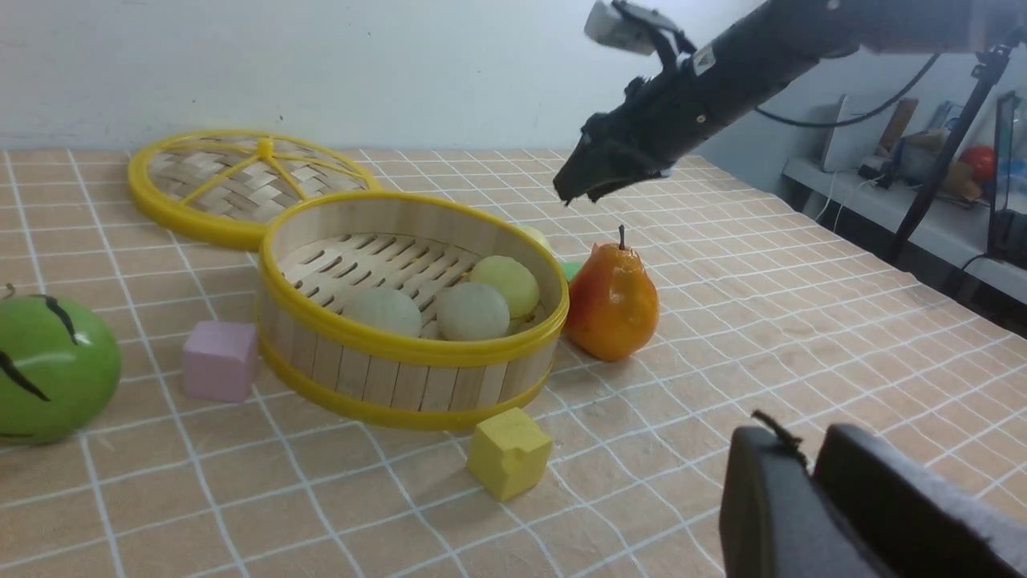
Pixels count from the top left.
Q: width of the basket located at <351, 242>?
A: 197 mm
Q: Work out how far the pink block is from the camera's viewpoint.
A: 419 mm
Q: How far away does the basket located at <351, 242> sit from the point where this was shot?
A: 587 mm
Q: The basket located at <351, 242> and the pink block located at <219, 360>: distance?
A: 191 mm
